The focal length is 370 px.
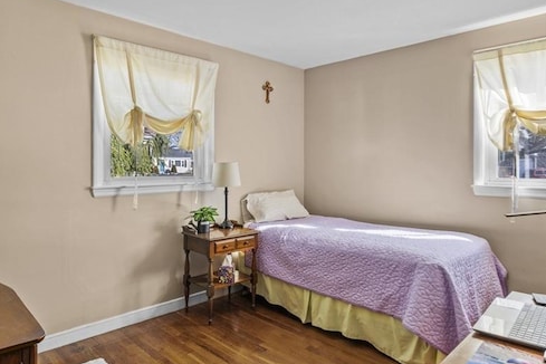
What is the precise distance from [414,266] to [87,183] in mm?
2372

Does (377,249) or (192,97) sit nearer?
(377,249)

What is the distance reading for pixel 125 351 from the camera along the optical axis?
2627mm

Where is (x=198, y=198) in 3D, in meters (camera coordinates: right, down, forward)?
(-0.69, 0.15, 3.46)

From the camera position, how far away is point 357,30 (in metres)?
3.08

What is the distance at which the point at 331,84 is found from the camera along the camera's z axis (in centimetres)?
408

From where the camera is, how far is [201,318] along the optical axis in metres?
3.15

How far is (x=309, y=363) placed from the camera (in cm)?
246

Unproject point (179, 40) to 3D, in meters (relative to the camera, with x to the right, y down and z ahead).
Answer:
(-0.82, -1.24, 3.27)

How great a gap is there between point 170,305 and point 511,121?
124 inches

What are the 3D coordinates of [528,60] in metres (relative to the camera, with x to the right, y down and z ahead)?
(1.91, -0.90, 2.70)

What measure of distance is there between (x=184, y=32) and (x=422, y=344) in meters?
3.01

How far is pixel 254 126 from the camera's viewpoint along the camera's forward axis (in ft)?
12.7

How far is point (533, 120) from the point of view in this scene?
2.66m

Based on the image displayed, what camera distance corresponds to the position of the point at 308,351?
2.62 metres

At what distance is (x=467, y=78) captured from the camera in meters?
3.04

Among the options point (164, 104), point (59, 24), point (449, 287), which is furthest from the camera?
point (164, 104)

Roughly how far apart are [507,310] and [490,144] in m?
1.90

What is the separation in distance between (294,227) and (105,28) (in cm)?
219

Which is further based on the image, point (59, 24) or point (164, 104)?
point (164, 104)

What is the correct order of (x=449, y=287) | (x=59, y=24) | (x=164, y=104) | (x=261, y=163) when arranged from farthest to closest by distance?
(x=261, y=163)
(x=164, y=104)
(x=59, y=24)
(x=449, y=287)

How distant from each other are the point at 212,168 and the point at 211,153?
138 millimetres

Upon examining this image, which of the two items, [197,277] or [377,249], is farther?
[197,277]
